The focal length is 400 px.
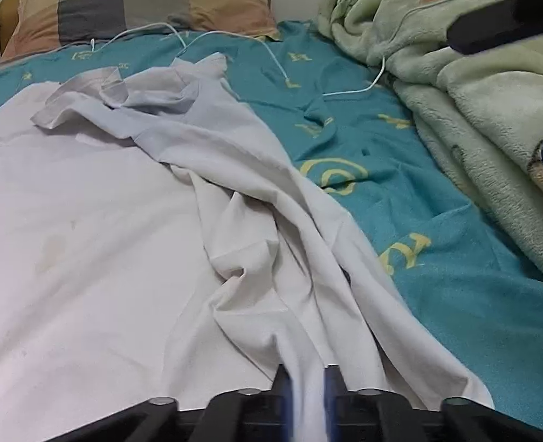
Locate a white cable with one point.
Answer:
[274,58]

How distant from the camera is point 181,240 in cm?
25.5

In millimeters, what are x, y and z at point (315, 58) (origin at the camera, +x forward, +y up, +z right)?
(795, 343, 84)

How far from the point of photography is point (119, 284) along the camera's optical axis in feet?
0.727

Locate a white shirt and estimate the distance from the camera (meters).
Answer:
(51,236), 0.251 meters

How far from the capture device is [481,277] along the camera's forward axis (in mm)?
263

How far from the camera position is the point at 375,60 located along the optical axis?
2.126ft

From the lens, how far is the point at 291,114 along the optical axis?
1.698 feet

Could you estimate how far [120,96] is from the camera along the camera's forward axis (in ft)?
1.411

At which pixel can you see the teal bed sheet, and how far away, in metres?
[456,273], 0.260 metres

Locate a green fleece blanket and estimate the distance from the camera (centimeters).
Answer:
(521, 117), 31.2 centimeters

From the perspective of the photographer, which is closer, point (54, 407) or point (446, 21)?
point (54, 407)

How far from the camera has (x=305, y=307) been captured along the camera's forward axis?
0.196m

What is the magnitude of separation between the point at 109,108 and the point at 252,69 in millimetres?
336

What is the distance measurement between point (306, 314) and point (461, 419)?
11.7 cm

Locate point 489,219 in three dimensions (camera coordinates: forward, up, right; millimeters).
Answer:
(359, 7, 215)

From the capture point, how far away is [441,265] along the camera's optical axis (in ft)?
0.874

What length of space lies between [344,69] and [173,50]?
33.5 cm

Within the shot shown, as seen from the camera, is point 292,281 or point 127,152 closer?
point 292,281

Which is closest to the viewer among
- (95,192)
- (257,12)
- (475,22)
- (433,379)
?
(475,22)

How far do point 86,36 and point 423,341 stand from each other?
99.0cm
